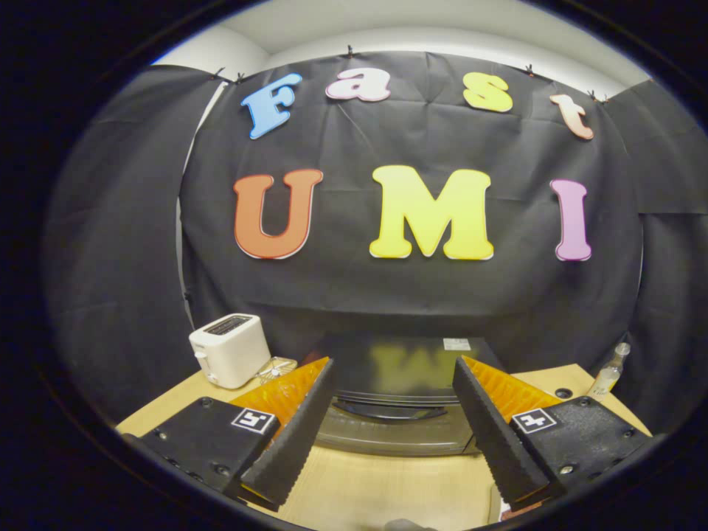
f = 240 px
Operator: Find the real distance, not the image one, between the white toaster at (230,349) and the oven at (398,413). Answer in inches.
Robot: Approx. 15.7 in
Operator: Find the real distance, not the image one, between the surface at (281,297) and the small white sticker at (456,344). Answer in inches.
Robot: Approx. 18.8 in
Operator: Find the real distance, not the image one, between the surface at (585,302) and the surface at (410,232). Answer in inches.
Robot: Approx. 24.7 in
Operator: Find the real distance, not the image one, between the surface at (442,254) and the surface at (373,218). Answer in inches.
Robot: Approx. 8.2 in
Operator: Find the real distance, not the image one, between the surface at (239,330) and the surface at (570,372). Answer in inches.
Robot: Approx. 34.6 in
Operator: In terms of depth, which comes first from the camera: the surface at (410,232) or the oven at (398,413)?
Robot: The oven at (398,413)
